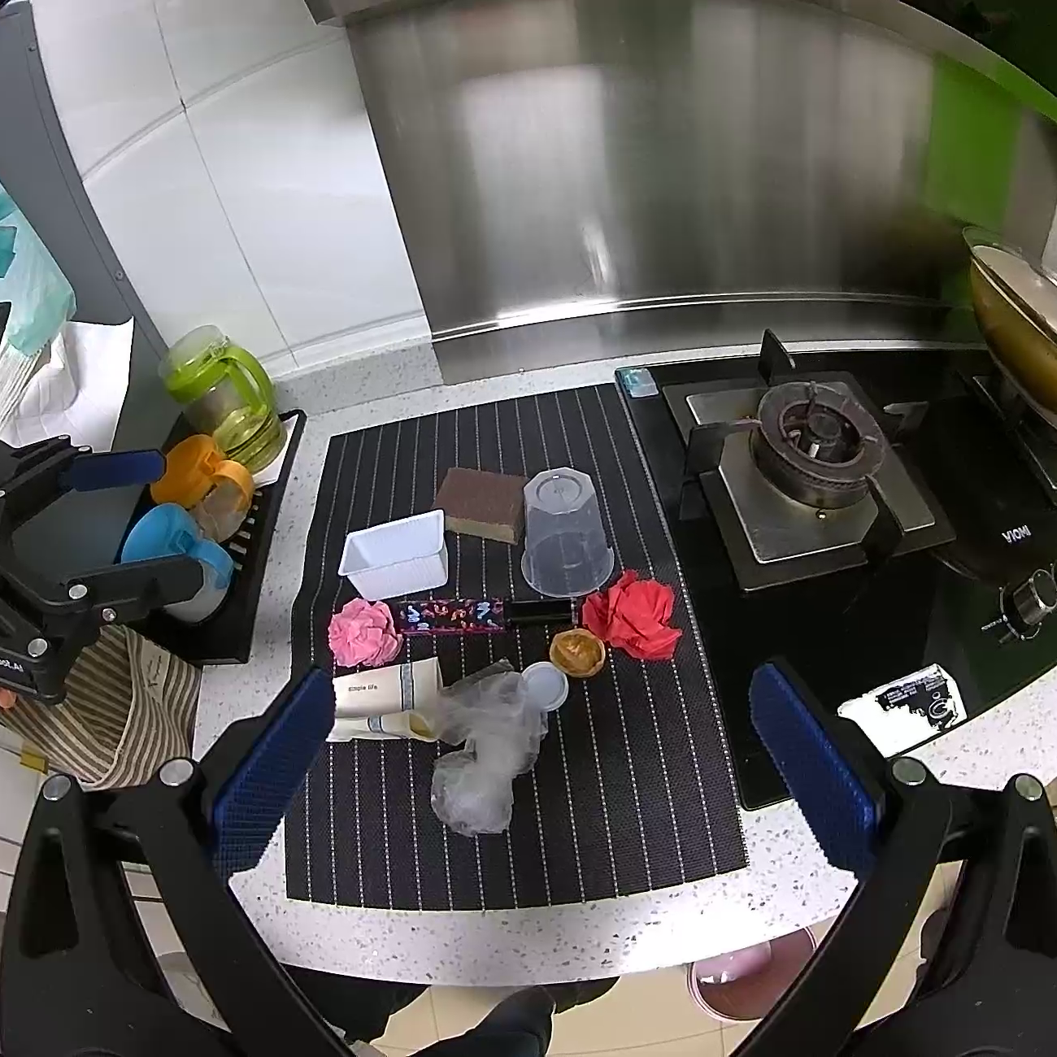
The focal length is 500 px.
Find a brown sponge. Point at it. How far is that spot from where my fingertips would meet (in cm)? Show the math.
Where the fingertips would meet: at (543, 665), depth ≈ 12.9 cm
Brown sponge: at (482, 504), depth ≈ 38.3 cm
Ahead = object depth - fingertip depth = 38.3 - 12.9 = 25.4 cm
Right of the fingertips ≈ -4.5 cm
Down from the fingertips ≈ -5.4 cm
Straight-line distance = √(ahead² + right² + down²) = √(25.4² + (-4.5)² + (-5.4)²) = 26.4 cm
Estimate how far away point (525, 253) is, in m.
0.417
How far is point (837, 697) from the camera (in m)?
0.276
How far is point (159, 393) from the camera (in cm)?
40.3
